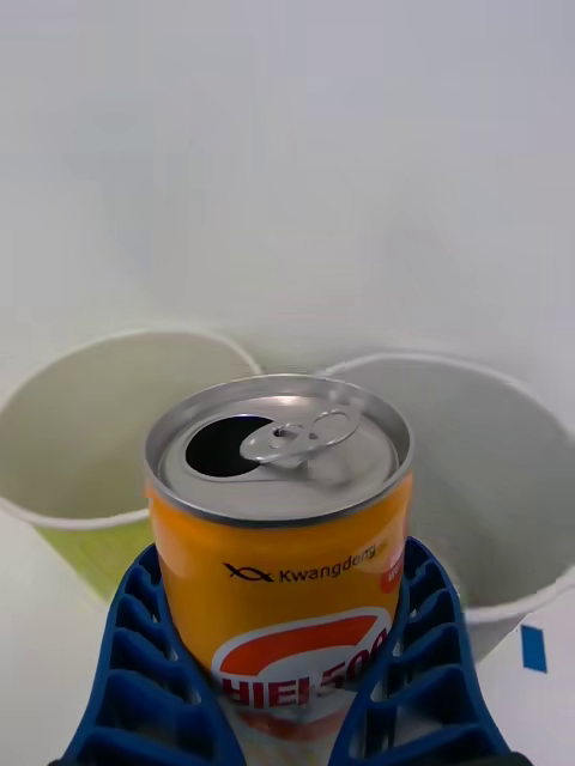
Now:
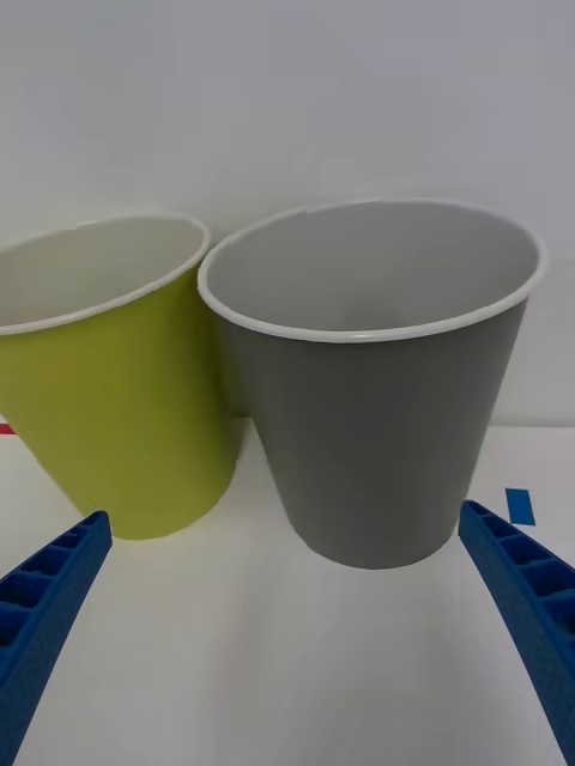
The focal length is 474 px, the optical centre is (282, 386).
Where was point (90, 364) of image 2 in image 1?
[143, 542]
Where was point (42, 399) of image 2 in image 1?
[92, 559]
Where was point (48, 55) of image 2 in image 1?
[113, 190]
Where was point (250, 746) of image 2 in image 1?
out of view
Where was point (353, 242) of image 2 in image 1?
[399, 394]
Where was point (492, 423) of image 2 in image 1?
hidden
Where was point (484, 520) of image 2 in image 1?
on the gripper
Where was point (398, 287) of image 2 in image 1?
[437, 437]
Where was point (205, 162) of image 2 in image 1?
[260, 302]
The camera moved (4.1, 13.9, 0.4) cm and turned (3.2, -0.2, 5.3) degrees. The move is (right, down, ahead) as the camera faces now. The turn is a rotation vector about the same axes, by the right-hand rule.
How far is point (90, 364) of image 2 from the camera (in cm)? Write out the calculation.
In image 1: (143, 542)
Lens distortion: small
Without the rotation = (143, 542) rotated by (-3.2, 0.2, -5.3) degrees = (158, 584)
Shift in y = 584 - 364 = 220 px
Pixels from centre = 584 - 386 = 198 px
Depth = (focal length · move down - pixels from centre · move ahead) / shift = (474 · 13.9 - 198 · 0.4) / 220 = (6588.6 - 79.2) / 220 = 6509.4 / 220 = 29.6 cm
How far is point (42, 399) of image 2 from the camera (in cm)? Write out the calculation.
In image 1: (92, 559)
Lens distortion: small
Without the rotation = (92, 559) rotated by (-3.2, 0.2, -5.3) degrees = (108, 607)
Shift in y = 607 - 399 = 208 px
Pixels from centre = 607 - 386 = 221 px
Depth = (focal length · move down - pixels from centre · move ahead) / shift = (474 · 13.9 - 221 · 0.4) / 208 = (6588.6 - 88.4) / 208 = 6500.2 / 208 = 31.3 cm
